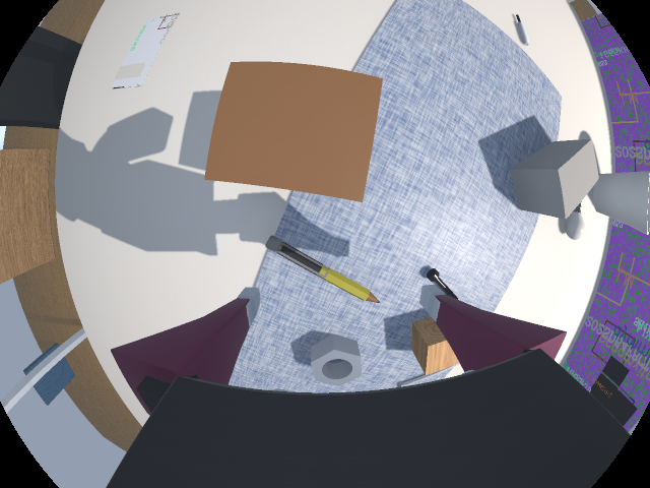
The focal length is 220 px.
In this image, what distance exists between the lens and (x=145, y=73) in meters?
0.113

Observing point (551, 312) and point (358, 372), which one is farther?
point (551, 312)

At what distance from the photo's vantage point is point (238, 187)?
0.145 metres

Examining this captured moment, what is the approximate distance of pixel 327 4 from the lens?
108 millimetres

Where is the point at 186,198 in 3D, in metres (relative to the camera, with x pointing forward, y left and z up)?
(0.145, 0.104, 0.034)

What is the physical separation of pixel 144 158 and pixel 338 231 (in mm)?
171

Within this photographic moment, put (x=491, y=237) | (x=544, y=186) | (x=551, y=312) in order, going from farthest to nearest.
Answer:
(x=551, y=312), (x=491, y=237), (x=544, y=186)

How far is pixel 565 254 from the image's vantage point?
0.551 feet

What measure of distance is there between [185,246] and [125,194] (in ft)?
0.269

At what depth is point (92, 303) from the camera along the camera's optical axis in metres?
0.167

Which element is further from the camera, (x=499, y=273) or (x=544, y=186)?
(x=499, y=273)

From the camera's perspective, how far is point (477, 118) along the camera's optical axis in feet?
0.432

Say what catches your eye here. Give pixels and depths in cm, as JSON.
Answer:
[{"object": "card", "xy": [145, 68], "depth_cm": 11.1}, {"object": "block", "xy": [431, 347], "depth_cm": 14.0}, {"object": "bolt", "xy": [434, 277], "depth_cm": 15.2}, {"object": "pencil", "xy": [319, 269], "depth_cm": 14.9}, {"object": "nut", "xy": [339, 369], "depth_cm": 17.1}, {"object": "hex key", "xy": [423, 377], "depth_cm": 18.6}]

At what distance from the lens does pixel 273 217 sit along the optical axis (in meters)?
0.150

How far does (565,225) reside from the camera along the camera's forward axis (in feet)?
0.508

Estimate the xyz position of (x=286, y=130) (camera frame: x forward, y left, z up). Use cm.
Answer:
(8.0, 1.5, 4.5)

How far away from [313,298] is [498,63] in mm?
275

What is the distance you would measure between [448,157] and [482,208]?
0.053 metres
